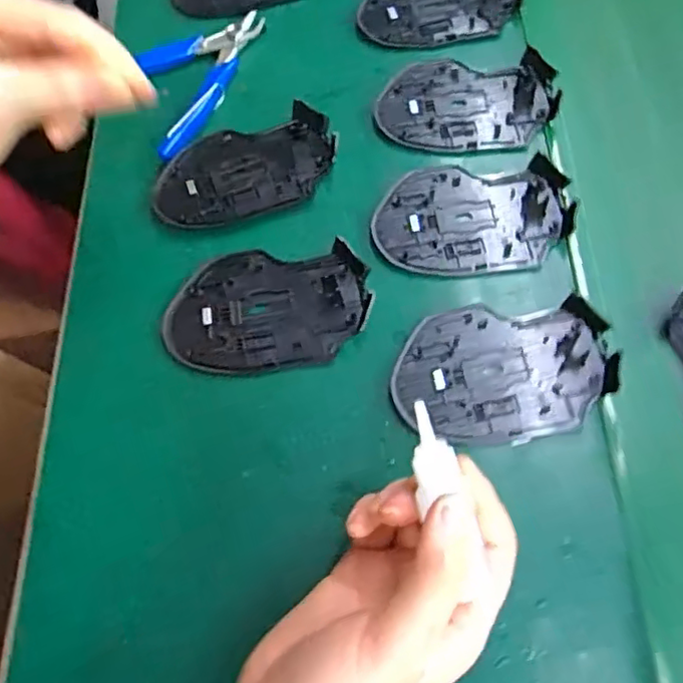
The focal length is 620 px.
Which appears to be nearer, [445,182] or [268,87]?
[445,182]

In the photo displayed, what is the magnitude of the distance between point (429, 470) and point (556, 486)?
0.342 ft

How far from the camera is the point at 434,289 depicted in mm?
348

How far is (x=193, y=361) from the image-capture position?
13.90 inches

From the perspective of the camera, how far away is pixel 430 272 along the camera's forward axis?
353mm

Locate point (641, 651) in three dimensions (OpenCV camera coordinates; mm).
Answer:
(138, 142, 280)

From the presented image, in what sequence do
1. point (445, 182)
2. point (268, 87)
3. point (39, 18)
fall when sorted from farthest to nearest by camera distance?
1. point (268, 87)
2. point (445, 182)
3. point (39, 18)

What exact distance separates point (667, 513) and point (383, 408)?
0.499 ft

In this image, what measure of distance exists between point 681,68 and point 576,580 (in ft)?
1.141

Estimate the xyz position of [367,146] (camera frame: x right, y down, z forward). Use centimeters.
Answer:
(1.7, -12.5, 39.0)

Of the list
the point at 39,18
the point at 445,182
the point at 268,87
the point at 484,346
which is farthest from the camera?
the point at 268,87

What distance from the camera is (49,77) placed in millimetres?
274

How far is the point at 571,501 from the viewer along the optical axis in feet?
1.000

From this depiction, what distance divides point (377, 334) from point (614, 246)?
0.157 meters

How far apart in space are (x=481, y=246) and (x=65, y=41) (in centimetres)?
23.0

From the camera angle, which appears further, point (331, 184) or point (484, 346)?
point (331, 184)

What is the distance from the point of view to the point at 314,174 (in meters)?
0.381

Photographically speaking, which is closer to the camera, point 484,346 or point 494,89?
point 484,346

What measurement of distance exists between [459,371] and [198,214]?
0.188m

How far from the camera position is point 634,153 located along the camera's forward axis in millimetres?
382

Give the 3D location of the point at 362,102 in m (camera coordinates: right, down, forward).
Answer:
(0.014, -0.158, 0.402)

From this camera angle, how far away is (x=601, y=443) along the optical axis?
31.1 cm

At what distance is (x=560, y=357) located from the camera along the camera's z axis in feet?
1.064
